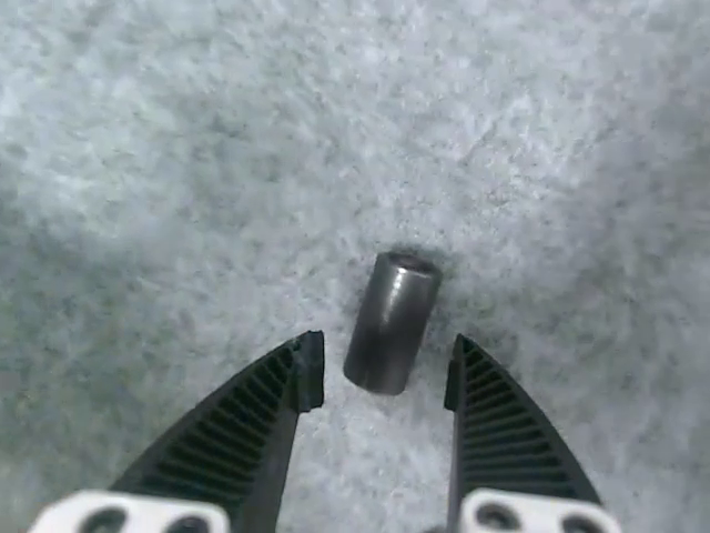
Query: Who's closer to the camera, the surface at <382, 50> or the surface at <49, 419>? Tell me briefly.
Result: the surface at <382, 50>
Query: Work out how far the surface at <53, 122> is from the surface at <49, 419>. No need to be exact. Tell me briefly.
Result: About 86mm.
Query: Give me the depth of the surface at <156, 161>. No need to be exact. Tell me briefly.
Result: Maybe 135mm.
Query: How far is the surface at <53, 122> from me, looking through this camera? No need to be exact. Tell me briefly.
Result: Somewhere near 135mm.
Query: Give an estimate of the distance between the surface at <382, 50> and the surface at <295, 255>. No need to be exact. Tell me briefly.
Result: Roughly 58mm in a straight line.
